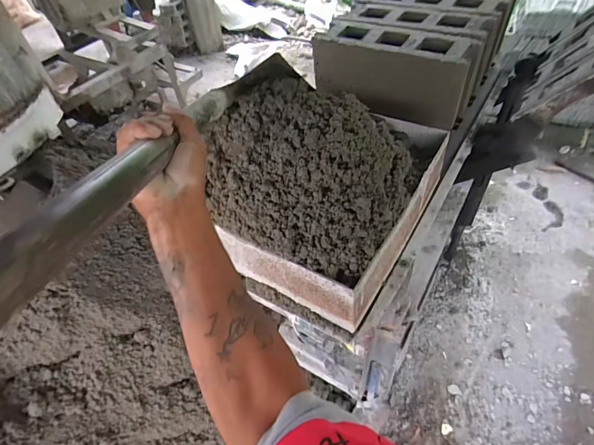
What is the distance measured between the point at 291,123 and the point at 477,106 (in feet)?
2.293

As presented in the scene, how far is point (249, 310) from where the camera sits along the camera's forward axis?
1.101ft

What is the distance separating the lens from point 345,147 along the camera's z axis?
0.617 meters

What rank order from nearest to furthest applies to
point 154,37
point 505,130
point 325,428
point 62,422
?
point 325,428 → point 505,130 → point 62,422 → point 154,37

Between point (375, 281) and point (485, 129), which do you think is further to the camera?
point (485, 129)

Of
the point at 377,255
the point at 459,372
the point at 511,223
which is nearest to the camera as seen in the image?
the point at 377,255

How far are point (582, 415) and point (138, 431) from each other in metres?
1.462

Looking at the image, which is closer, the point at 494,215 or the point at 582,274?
the point at 582,274

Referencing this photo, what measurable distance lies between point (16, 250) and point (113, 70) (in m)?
2.280

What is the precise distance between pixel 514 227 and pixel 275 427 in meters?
1.806

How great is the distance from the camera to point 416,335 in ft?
4.845

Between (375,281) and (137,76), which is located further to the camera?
(137,76)

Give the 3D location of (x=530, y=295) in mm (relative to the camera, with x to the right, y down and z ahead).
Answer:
(961, 300, 1539)

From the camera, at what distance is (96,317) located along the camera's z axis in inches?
45.84

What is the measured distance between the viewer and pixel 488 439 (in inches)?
48.19

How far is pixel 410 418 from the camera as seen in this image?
50.94 inches

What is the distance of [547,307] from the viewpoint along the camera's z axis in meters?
1.485

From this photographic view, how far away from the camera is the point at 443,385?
1356 millimetres

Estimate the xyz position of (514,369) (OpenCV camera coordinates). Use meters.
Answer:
(0.793, 0.537, 1.367)

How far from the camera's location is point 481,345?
1427 millimetres

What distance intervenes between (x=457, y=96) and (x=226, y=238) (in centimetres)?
60.7

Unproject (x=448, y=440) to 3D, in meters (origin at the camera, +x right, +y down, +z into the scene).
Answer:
(0.497, 0.717, 1.231)

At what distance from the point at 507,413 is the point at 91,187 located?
1.500 m
